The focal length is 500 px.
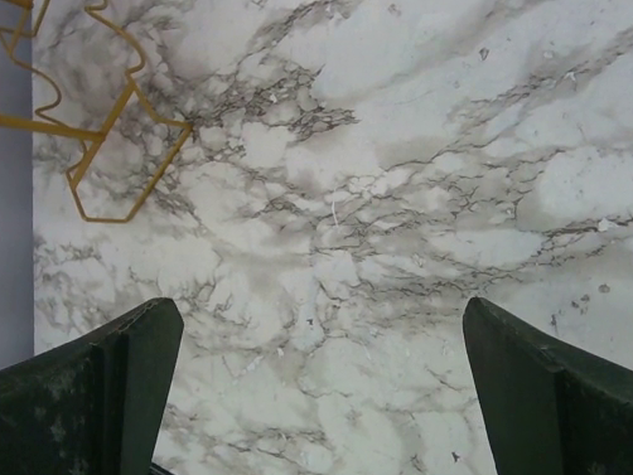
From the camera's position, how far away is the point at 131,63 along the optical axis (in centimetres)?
56.3

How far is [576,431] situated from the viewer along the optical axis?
76 millimetres

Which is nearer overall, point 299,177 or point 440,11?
point 440,11

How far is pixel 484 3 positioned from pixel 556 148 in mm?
108

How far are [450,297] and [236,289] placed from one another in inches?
8.44

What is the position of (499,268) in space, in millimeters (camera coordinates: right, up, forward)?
(121, -21, 319)

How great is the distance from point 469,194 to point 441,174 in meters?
0.025

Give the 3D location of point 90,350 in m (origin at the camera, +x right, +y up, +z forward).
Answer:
(-0.046, -0.023, 0.101)

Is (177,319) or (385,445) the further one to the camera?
(385,445)

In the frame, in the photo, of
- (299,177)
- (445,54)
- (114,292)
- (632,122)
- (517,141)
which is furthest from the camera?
(114,292)

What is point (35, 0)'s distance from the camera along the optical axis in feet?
2.258

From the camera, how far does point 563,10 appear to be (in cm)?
29.0

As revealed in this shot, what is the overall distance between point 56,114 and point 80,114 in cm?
6.4

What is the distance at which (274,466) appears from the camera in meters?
0.453

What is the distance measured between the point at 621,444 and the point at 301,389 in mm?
384

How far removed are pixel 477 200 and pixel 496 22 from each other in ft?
0.381

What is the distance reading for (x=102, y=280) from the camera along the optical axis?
61.8 centimetres

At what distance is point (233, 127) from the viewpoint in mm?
466

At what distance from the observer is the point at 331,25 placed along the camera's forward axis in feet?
1.294

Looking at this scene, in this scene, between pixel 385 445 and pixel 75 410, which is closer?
pixel 75 410

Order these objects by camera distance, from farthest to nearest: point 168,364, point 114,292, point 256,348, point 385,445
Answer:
point 114,292 > point 256,348 > point 385,445 > point 168,364

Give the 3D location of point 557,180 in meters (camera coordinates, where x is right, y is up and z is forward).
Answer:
(0.148, 0.035, 0.296)

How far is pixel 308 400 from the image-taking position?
1.394 ft
